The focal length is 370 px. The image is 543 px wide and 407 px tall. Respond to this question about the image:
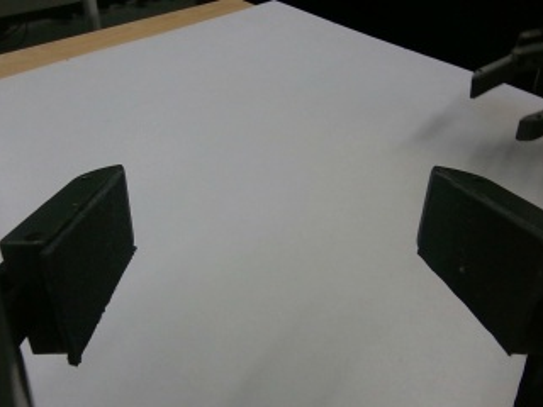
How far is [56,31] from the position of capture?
6.407ft

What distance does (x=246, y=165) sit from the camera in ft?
1.063

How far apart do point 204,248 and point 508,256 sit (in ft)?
0.653

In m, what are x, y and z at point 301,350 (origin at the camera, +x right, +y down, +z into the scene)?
(0.016, 0.083, 0.209)

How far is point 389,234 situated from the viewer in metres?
0.288

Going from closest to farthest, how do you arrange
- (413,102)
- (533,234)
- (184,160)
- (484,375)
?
(533,234), (484,375), (184,160), (413,102)

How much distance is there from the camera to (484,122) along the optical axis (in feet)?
1.466

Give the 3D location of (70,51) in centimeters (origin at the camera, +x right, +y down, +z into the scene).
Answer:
(-26.7, -20.2, 46.8)

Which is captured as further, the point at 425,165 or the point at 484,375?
the point at 425,165

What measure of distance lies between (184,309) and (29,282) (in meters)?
0.159

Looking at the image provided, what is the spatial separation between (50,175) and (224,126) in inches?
6.43

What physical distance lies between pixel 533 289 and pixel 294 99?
38.2cm

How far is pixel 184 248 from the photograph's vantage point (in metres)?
0.248

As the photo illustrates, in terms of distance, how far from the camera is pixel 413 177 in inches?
13.65

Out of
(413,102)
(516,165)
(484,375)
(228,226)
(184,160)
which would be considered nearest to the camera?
(484,375)

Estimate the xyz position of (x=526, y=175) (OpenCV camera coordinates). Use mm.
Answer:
(249, -27, 374)

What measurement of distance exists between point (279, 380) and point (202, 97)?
30.4 centimetres

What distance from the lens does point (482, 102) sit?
482 millimetres

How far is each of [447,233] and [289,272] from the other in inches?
6.42

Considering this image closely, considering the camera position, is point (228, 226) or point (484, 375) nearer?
point (484, 375)

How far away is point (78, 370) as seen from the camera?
0.182 metres

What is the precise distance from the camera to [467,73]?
547mm
